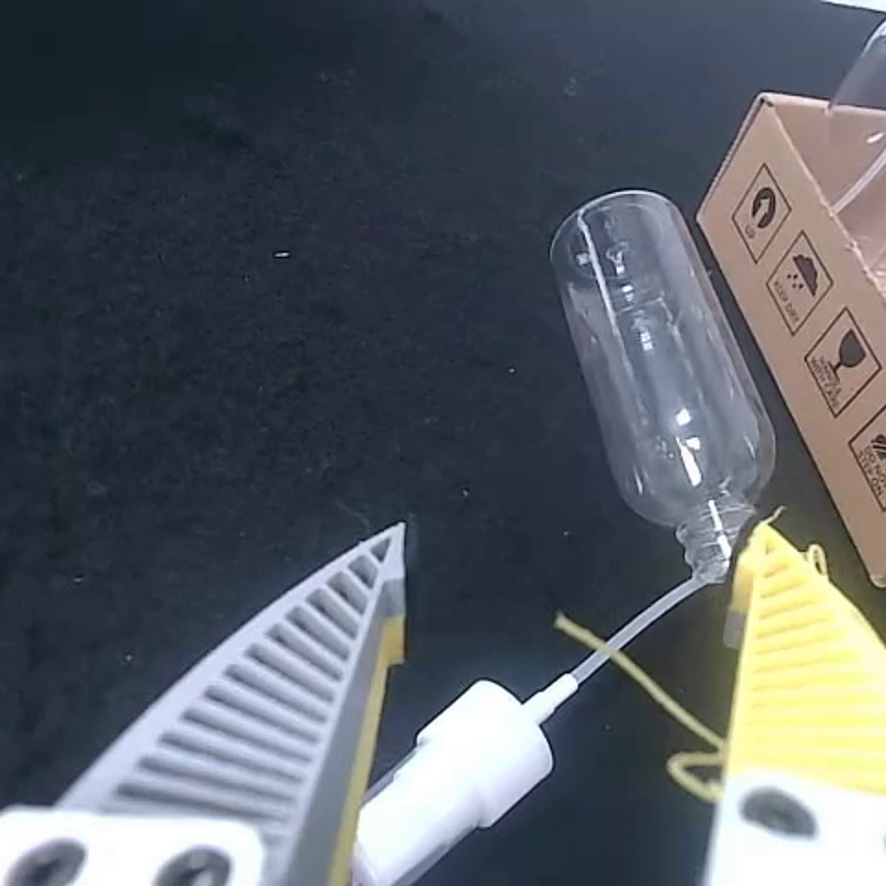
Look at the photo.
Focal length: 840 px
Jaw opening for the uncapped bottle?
0.042 m
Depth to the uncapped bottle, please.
0.216 m
